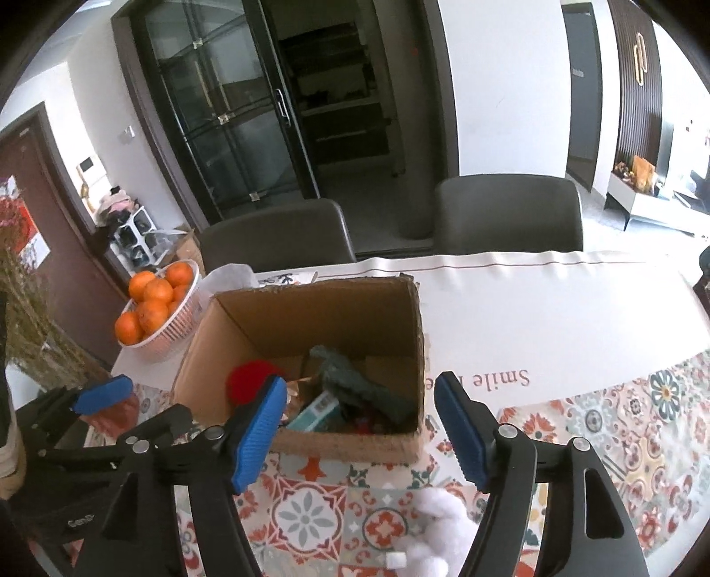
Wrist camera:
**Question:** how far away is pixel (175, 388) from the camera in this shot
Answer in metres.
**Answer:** 0.216 m

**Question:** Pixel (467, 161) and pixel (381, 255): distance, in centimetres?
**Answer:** 78.9 cm

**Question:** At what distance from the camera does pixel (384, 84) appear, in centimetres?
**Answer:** 102.1 cm

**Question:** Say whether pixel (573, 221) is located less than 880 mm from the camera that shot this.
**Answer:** yes

